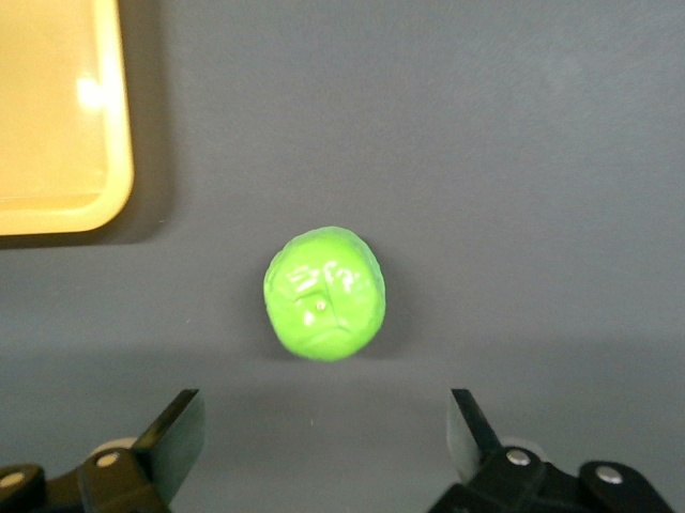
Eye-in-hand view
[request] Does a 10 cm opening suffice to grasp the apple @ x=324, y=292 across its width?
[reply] yes
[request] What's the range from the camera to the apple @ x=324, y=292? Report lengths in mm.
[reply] 214 mm
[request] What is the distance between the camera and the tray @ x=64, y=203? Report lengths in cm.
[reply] 26.8 cm
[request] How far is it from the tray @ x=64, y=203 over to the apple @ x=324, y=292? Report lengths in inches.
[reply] 7.4 in
